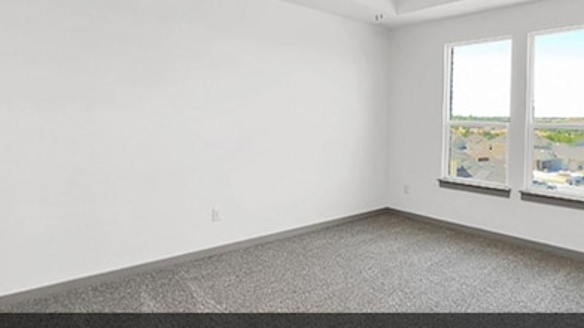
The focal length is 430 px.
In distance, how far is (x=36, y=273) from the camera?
3.32 metres

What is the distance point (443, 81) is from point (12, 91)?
410 cm

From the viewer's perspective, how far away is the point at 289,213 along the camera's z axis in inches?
185

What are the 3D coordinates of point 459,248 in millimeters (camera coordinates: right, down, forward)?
(1674, 829, 4164)

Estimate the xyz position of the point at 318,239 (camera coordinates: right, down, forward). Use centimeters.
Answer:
(30, 78, 460)

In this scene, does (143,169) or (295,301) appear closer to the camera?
(295,301)

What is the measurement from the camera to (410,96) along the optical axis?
17.3 ft

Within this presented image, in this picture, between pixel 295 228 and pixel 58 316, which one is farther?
pixel 295 228

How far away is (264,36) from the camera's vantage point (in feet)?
14.1

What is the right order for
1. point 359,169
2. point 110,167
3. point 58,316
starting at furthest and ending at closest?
point 359,169 → point 110,167 → point 58,316

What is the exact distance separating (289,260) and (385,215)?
1.99 m

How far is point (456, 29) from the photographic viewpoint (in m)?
4.63

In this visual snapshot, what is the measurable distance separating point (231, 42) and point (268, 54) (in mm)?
437

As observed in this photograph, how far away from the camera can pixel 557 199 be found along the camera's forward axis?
152 inches

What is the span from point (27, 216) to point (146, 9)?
1.76m

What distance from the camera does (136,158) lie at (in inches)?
145

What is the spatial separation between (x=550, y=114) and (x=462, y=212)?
1449 millimetres

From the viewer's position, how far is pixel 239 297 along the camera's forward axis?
322cm

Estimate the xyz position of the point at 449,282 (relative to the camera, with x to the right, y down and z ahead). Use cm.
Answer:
(125, 93, 335)

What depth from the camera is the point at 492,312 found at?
2842mm

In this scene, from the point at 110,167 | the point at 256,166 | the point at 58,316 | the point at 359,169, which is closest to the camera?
the point at 58,316

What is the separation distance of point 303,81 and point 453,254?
2358mm
